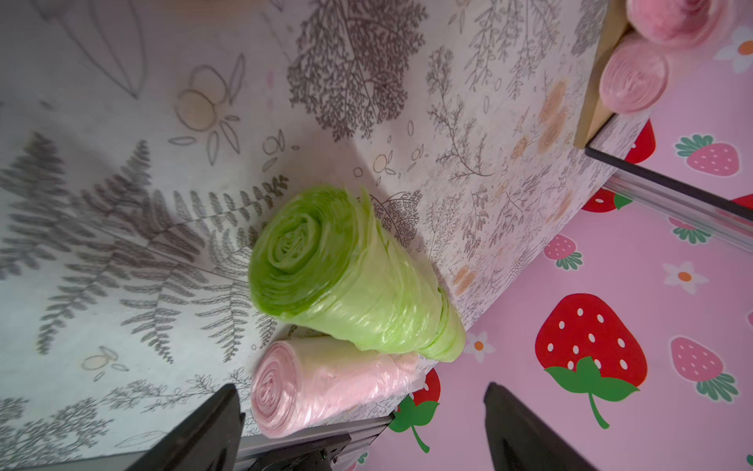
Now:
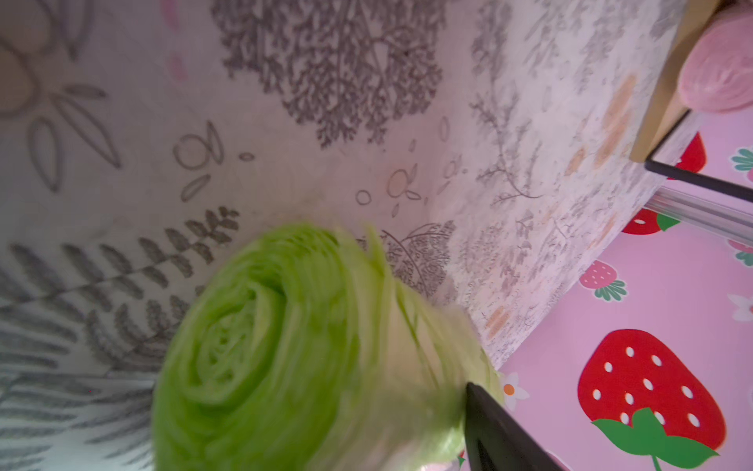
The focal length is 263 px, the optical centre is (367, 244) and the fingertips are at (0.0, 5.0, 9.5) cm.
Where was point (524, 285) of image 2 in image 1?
[485, 249]
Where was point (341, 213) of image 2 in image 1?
[344, 181]
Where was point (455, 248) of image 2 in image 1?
[422, 211]
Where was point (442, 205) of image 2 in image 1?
[411, 179]
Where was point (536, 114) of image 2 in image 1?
[479, 114]
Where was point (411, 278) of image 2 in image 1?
[391, 232]
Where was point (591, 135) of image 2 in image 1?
[530, 128]
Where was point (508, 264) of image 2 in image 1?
[468, 229]
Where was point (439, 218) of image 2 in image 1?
[409, 188]
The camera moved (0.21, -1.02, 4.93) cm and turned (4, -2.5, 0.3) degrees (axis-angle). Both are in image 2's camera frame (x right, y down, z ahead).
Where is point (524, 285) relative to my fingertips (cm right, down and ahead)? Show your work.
In image 1: (485, 249)
Lens distortion: small
Without the rotation = (485, 249) rotated by (-4, 2.5, -0.3) degrees = (500, 267)
Shift in x = 500 - 524 = -24 px
Pixels from centre = 500 - 367 = 133 px
Depth = (focal length * move right - pixels from centre * move ahead) / shift = (263 * 0.21 - 133 * 4.93) / (-24) = (55.23 - 655.69) / (-24) = -600.46 / (-24) = 25.0 cm
Right of the camera ≈ 14.9 cm
Down from the camera ≈ 3.7 cm
Offset = (right, down, depth) - fingertips = (14.9, 3.7, 25.0) - (0.0, 5.0, 9.5) = (14.9, -1.3, 15.5) cm
Between the fingers? no
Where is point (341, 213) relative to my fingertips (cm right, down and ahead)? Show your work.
In image 1: (344, 181)
Lens distortion: small
Without the rotation = (344, 181) rotated by (-4, 2.5, -0.3) degrees = (355, 200)
Shift in x = 355 - 341 = 14 px
Pixels from centre = 355 - 367 = -12 px
Depth = (focal length * move right - pixels from centre * move ahead) / shift = (263 * 0.21 - (-12) * 4.93) / 14 = (55.23 - (-59.16)) / 14 = 114.39 / 14 = 8.2 cm
Right of the camera = (x - centre x) * depth / focal length = (341 - 367) * 8.2 / 263 = -0.8 cm
Down from the camera = (y - centre y) * depth / focal length = (213 - 244) * 8.2 / 263 = -1.0 cm
Offset = (right, down, depth) - fingertips = (-0.8, -1.0, 8.2) - (0.0, 5.0, 9.5) = (-0.8, -6.0, -1.3) cm
Between the fingers? no
